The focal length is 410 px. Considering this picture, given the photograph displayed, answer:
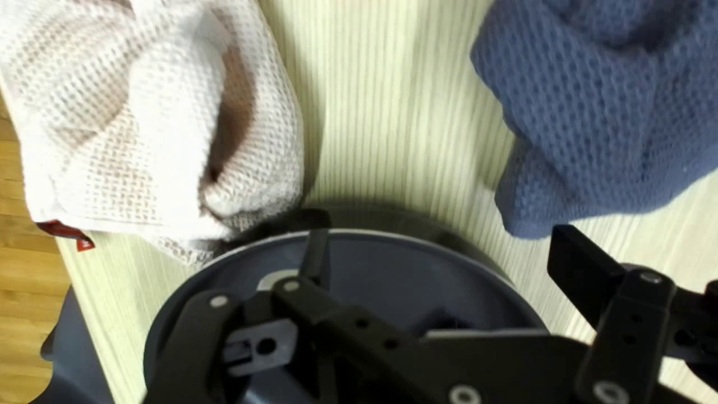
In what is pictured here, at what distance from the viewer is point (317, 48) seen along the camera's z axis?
234 mm

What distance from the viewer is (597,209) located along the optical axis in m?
0.223

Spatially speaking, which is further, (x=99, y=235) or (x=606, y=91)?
(x=99, y=235)

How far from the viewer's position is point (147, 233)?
0.815ft

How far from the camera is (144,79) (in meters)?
0.183

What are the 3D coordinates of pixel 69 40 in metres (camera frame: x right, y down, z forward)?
(-0.149, -0.083, 0.211)

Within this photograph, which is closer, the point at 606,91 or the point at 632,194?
the point at 606,91

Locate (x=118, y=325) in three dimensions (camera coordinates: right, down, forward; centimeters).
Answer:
(-20.5, 10.3, 34.6)

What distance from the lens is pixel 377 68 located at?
23.8 centimetres

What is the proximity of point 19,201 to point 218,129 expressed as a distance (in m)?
1.309

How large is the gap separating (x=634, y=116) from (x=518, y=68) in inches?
2.27

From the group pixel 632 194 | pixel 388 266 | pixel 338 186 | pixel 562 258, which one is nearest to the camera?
pixel 562 258

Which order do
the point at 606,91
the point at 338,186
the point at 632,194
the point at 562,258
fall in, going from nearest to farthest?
the point at 562,258 → the point at 606,91 → the point at 632,194 → the point at 338,186

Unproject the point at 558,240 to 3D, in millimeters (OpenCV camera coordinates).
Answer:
(74, 14, 155)

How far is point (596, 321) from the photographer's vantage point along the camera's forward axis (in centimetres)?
13.3

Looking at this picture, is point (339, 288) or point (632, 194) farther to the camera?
point (339, 288)

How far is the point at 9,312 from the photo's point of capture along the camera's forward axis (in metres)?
1.379

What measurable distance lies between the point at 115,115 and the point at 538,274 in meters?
0.292

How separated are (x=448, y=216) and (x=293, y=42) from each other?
148 millimetres

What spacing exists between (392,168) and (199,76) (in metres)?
0.130

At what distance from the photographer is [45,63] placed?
0.716 feet

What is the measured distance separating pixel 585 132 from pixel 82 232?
327 millimetres

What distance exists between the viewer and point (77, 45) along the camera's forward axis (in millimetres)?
210
